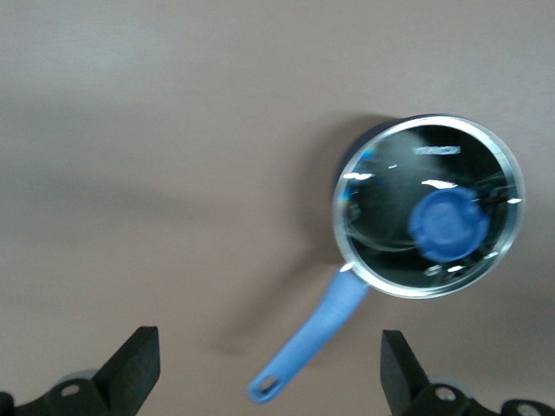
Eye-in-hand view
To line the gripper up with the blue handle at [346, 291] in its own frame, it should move 0.061 m right and 0.037 m down.
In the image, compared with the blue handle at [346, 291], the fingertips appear lower.
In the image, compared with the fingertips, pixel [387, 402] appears lower.
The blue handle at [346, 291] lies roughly 0.214 m from the fingertips.
